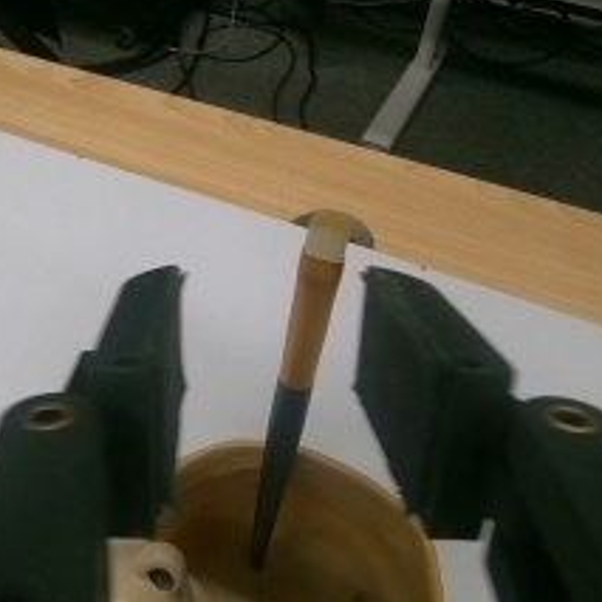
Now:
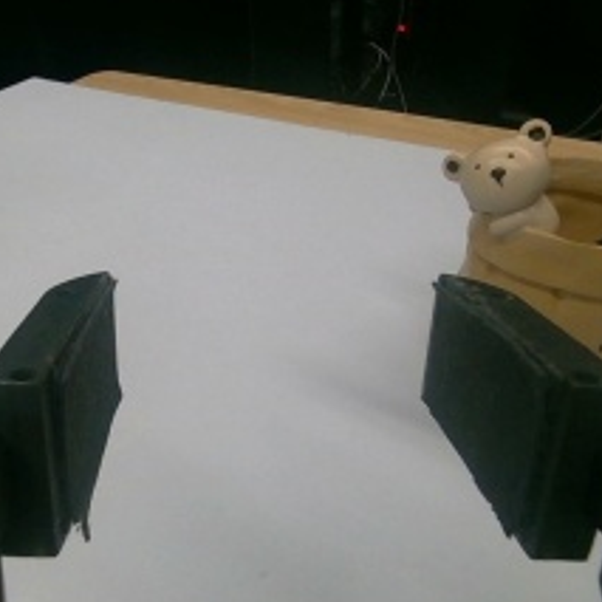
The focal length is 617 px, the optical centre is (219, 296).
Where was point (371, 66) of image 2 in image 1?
out of view
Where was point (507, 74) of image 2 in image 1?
out of view
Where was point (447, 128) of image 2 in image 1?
[218, 122]
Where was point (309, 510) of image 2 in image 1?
out of view
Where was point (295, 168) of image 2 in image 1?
[2, 229]
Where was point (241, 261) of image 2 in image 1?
out of view
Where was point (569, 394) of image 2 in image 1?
on the gripper
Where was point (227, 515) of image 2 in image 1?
out of view
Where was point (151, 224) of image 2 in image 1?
out of view
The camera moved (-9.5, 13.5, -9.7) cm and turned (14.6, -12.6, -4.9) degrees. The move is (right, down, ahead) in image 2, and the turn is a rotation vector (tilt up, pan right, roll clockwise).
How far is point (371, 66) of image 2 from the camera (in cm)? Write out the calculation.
Same point in image 1: out of view, so can't triangulate
Depth ≈ 193.2 cm
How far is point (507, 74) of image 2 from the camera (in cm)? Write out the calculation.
Same point in image 1: out of view, so can't triangulate
Depth ≈ 161.9 cm
